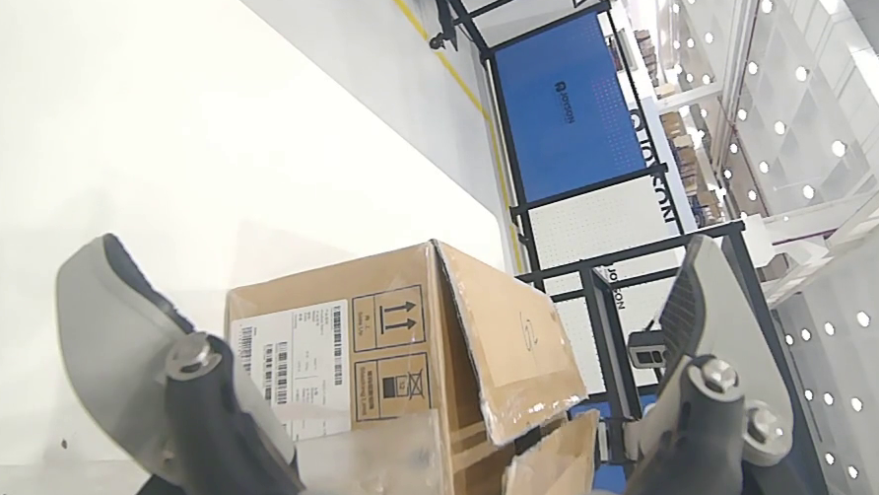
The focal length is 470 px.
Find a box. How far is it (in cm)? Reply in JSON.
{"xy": [369, 342], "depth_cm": 26.5}
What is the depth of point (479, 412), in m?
0.269
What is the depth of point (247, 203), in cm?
36.9
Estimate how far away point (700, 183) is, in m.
4.991
